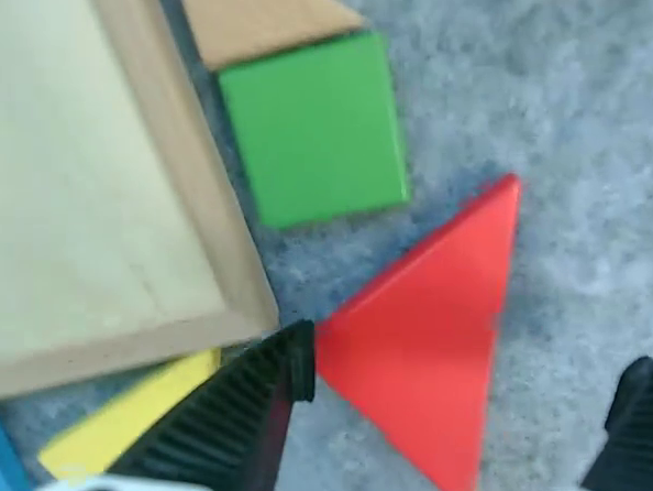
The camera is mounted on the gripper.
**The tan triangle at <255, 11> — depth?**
About 0.099 metres from the camera.

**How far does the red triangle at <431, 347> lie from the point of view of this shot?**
Roughly 0.116 metres from the viewpoint.

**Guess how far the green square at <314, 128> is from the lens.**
The depth is 0.106 metres.

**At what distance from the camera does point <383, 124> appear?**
Maybe 0.104 metres.

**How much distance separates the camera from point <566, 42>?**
Point <566, 42> sits about 0.103 metres away.

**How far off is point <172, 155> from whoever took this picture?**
Close to 0.113 metres.

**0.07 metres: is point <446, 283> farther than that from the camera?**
yes

